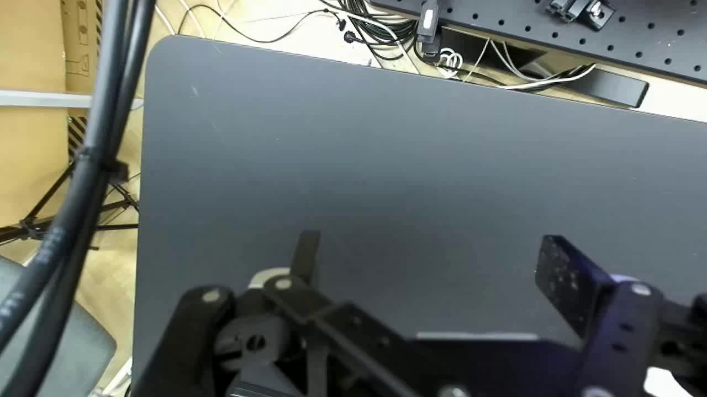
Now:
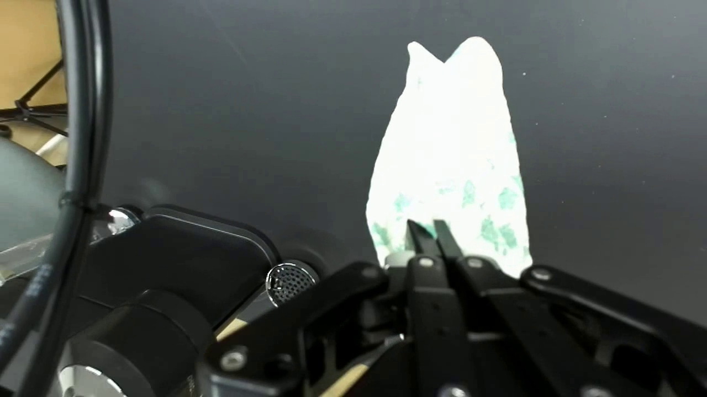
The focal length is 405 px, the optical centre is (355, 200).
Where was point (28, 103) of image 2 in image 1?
[35, 222]
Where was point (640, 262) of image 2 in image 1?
out of view
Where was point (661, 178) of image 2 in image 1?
out of view
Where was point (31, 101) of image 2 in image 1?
[37, 219]
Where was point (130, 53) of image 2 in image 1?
[224, 241]
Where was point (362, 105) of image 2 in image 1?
[477, 309]
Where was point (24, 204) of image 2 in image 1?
[63, 374]
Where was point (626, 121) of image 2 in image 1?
out of view
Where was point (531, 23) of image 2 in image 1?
[651, 254]
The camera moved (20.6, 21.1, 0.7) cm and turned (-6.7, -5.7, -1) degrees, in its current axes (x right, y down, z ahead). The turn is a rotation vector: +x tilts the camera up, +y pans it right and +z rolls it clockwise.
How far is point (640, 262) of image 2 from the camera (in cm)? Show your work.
In image 1: out of view, so can't triangulate
Depth by eye ≈ 49.0 cm
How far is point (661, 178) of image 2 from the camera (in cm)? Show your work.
In image 1: out of view, so can't triangulate
Depth by eye ≈ 45.5 cm
